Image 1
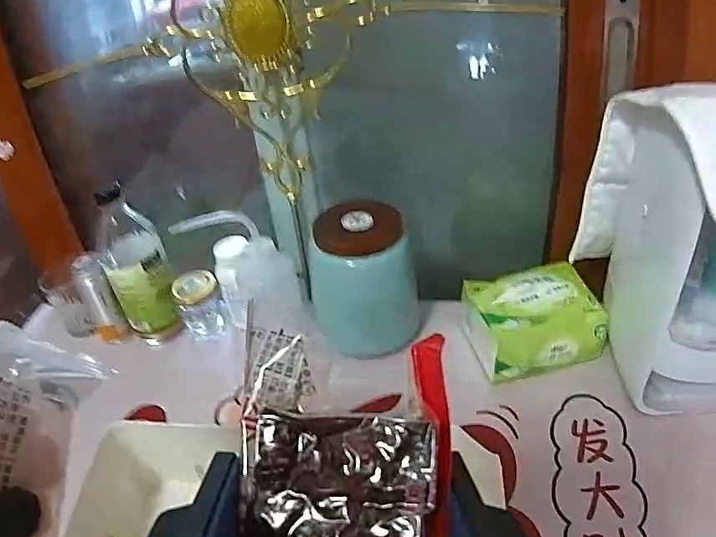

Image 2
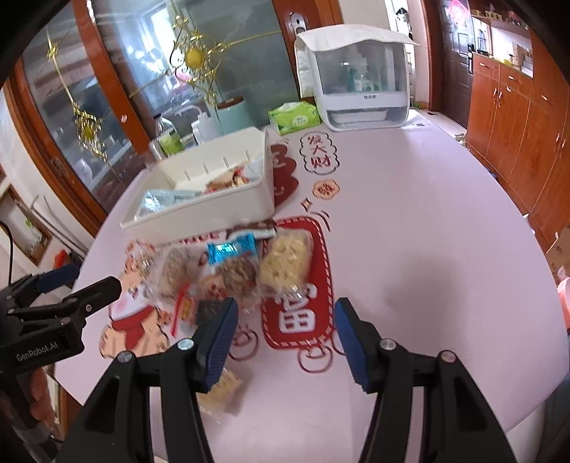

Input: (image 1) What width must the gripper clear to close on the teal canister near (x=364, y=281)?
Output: 10.4 cm.
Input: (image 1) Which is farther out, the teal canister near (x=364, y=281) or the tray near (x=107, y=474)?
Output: The teal canister.
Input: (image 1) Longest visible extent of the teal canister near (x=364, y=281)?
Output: 16.2 cm.
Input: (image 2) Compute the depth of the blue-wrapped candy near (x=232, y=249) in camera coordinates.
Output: 31.3 cm.
